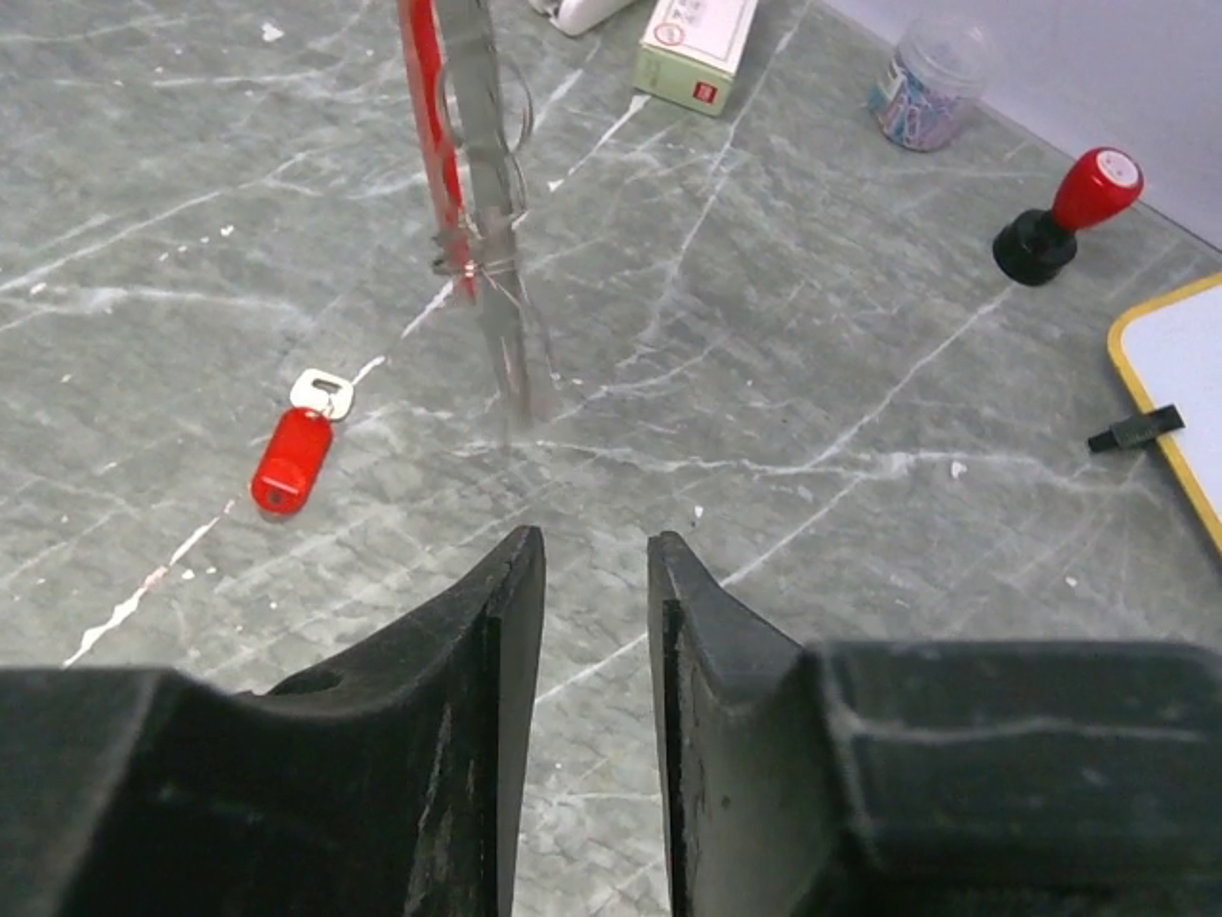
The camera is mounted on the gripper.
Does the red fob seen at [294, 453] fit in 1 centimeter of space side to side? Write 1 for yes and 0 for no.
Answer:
0
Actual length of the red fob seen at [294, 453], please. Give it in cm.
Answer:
approximately 4.6 centimeters
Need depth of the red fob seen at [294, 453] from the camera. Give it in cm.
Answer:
approximately 31.3 centimeters
